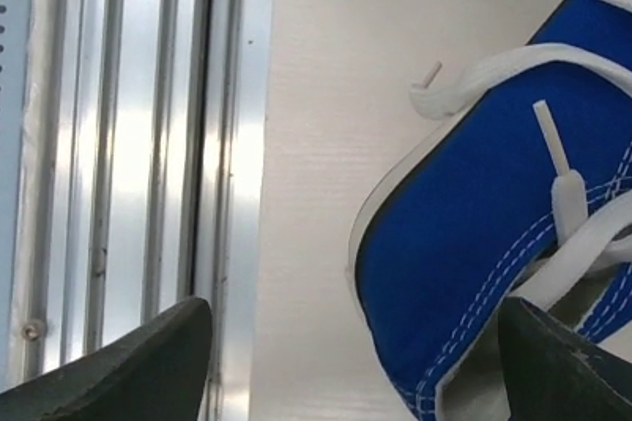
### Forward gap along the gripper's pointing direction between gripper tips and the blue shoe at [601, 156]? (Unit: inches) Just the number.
1.5

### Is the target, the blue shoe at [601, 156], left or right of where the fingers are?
right

